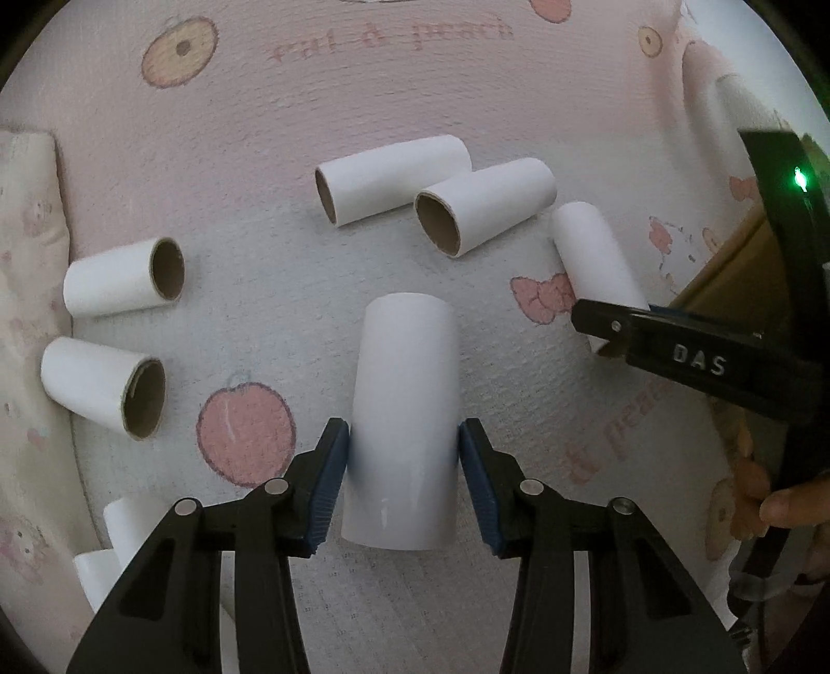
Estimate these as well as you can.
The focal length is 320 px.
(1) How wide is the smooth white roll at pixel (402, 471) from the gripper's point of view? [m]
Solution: 0.041 m
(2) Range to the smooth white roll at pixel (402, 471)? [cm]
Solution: 10.7 cm
